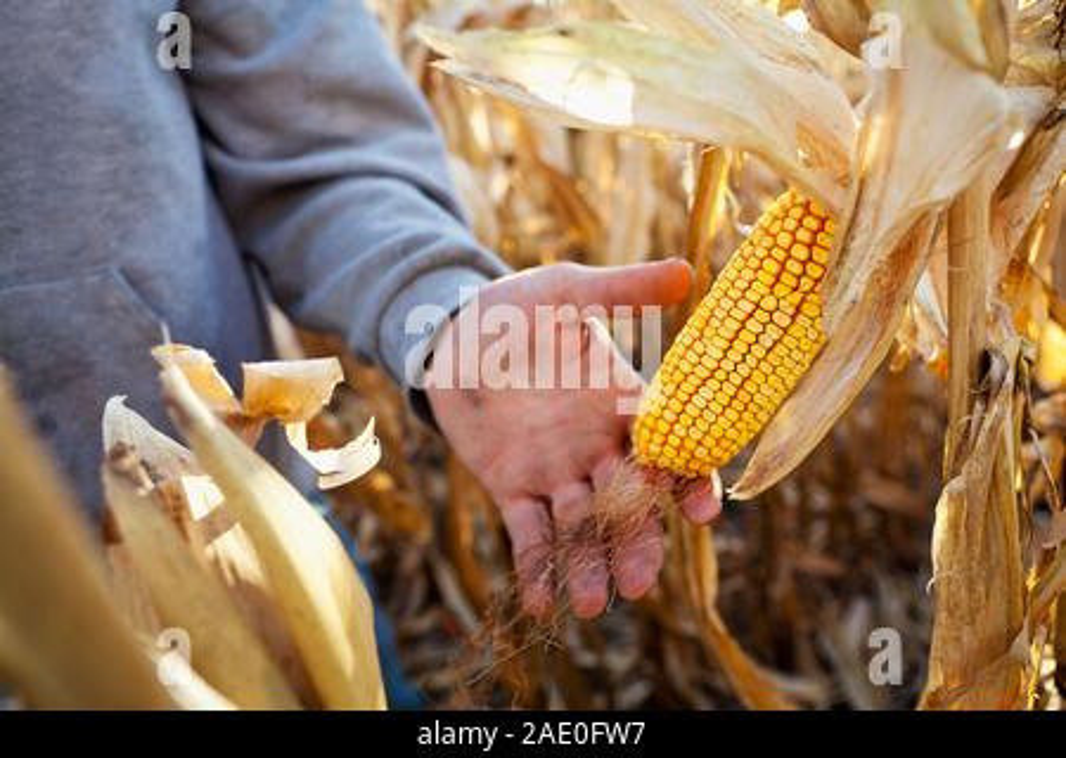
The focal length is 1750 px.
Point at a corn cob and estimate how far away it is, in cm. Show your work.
Position in the image: (740, 344)
Opposite edges: (666, 470), (820, 207)
Apparent size = sqrt((820 - 666)^2 + (470 - 207)^2) = 305 px
Real size: about 13.5 cm
Distance = focal length * real size / apparent size = 1750 * 13.5 / 305 = 77.5 cm
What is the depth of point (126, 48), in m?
0.91
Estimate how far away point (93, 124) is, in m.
0.91
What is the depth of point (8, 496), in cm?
50.7
